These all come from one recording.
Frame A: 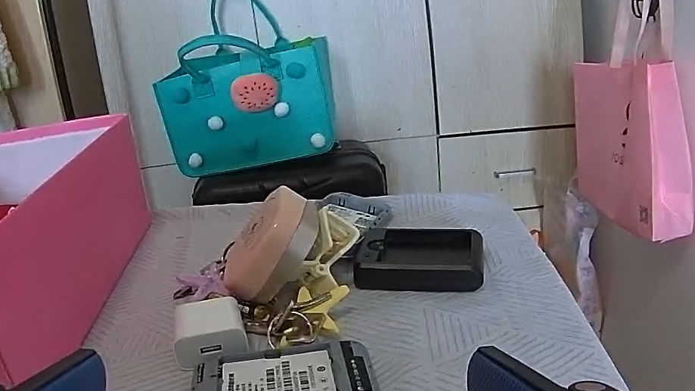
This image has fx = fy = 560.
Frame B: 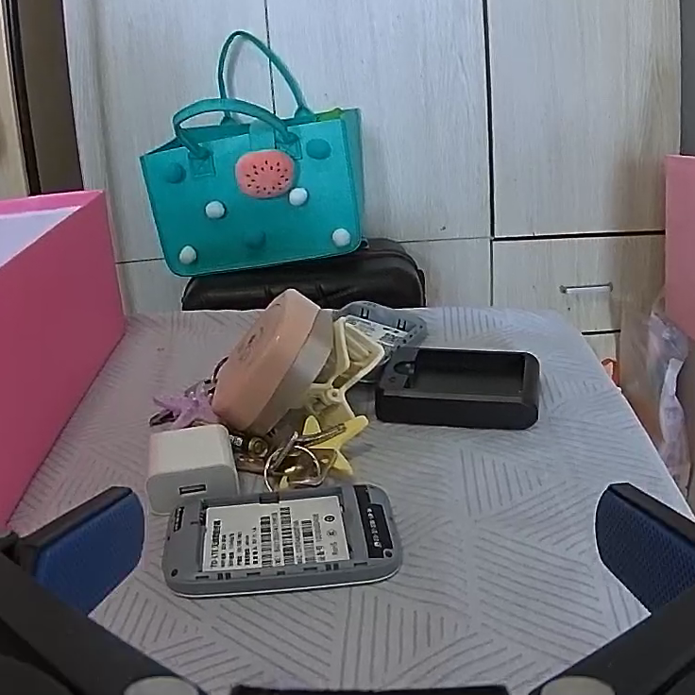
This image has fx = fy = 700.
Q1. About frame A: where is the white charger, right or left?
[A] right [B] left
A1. [B] left

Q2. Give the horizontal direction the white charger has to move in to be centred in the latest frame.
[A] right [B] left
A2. [A] right

